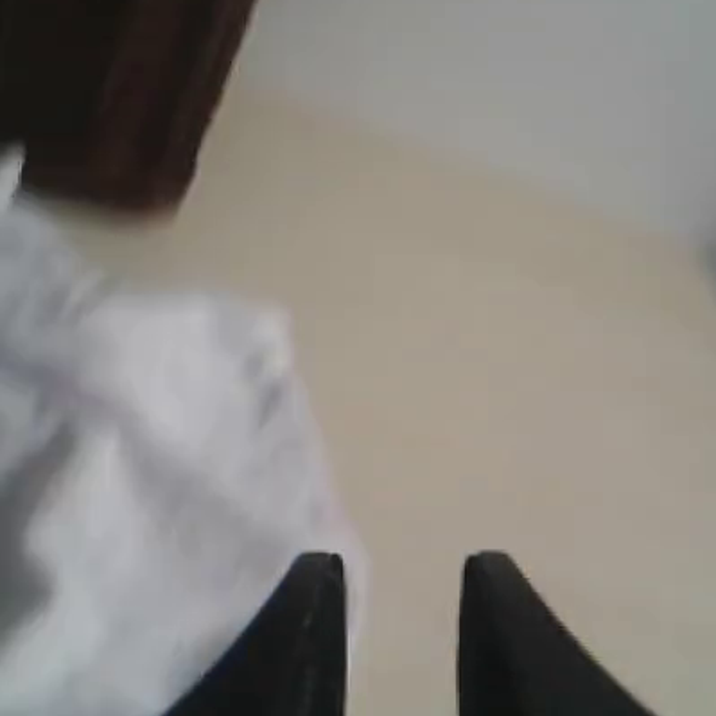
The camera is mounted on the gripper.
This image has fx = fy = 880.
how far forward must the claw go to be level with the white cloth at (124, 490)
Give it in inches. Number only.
7.3
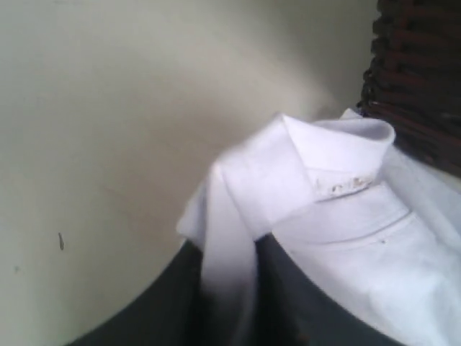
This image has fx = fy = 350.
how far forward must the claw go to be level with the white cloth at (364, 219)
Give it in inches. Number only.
3.0
